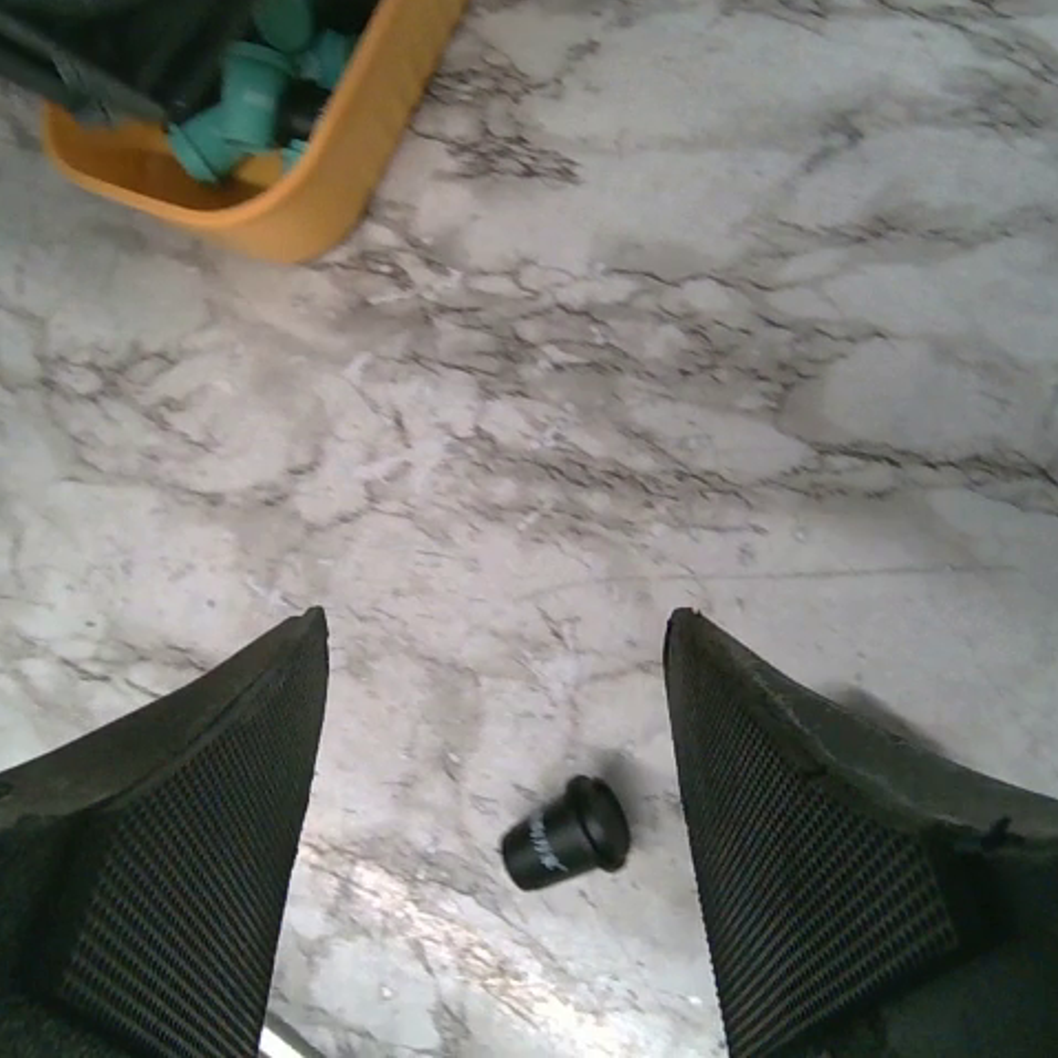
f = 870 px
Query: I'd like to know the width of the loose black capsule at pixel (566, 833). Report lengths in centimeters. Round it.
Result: About 3 cm.
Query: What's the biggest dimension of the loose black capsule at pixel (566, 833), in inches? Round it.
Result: 2 in.
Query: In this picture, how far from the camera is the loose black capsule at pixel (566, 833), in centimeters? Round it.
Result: I'd say 31 cm.
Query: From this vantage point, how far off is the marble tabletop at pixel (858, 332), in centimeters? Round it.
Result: Approximately 35 cm.
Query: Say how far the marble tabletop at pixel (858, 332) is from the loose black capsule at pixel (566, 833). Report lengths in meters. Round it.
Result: Around 0.23 m.
